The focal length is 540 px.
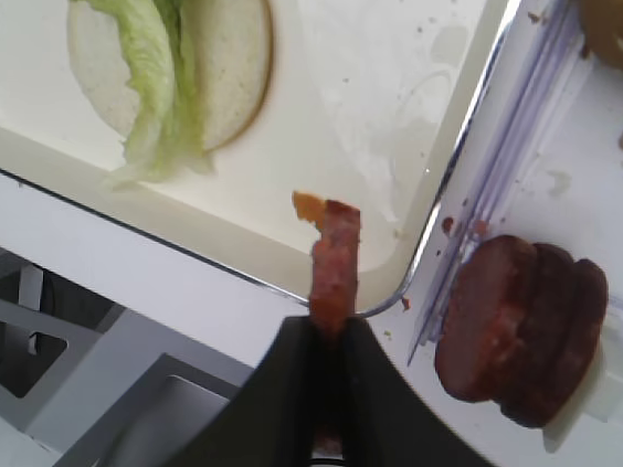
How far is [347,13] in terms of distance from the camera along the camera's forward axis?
0.670ft

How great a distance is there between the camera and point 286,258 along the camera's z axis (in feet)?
0.789

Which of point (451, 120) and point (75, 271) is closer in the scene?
point (451, 120)

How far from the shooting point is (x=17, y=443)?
0.454m

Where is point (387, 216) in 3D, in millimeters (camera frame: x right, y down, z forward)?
(32, -7, 225)

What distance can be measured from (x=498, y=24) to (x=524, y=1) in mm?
11

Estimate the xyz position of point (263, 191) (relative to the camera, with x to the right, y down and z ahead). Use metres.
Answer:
(-0.021, -0.019, 0.240)

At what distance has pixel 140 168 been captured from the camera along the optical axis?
239 mm

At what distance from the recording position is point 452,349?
198mm

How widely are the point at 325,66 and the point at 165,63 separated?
0.211ft

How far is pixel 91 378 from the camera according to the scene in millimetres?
509

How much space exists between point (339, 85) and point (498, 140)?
66 mm

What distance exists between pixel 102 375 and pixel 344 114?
401 mm

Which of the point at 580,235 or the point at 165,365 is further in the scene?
the point at 165,365

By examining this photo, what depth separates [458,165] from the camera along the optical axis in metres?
0.211

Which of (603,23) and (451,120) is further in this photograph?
(451,120)

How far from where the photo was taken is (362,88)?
0.212m

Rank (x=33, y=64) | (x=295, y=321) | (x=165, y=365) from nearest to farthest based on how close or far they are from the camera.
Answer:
(x=295, y=321), (x=33, y=64), (x=165, y=365)

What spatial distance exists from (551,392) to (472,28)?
0.417 ft

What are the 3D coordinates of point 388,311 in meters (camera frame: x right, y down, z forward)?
(0.034, 0.035, 0.242)

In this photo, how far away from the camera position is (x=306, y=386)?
91 millimetres

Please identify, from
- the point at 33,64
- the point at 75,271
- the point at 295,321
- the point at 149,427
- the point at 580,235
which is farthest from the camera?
the point at 149,427

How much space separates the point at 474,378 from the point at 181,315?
15.8 centimetres
